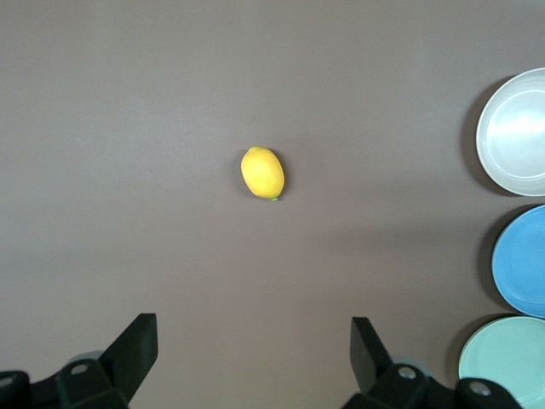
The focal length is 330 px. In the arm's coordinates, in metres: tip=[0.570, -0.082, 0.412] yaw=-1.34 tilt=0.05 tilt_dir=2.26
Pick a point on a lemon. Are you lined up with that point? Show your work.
Lemon: pixel (260, 165)
Spot straight below the gripper: (280, 217)
Gap right in the picture ≈ -0.028 m
Gap up in the picture ≈ 0.089 m
Picture right, in the arm's axes = (cos(yaw), sin(yaw)) = (cos(-1.34), sin(-1.34)) = (0.229, -0.973)
Picture up, in the arm's axes = (-sin(yaw), cos(yaw)) = (0.973, 0.229)
Move = gap right · picture right + gap up · picture up = -0.028 · (0.229, -0.973) + 0.089 · (0.973, 0.229) = (0.080, 0.048) m
Target = tip + move = (0.570, -0.082) + (0.080, 0.048) = (0.650, -0.034) m
Length of the move = √(0.080² + 0.048²) = 0.093 m
Lined up (within 0.02 m)? 0.093 ≥ 0.02, so no
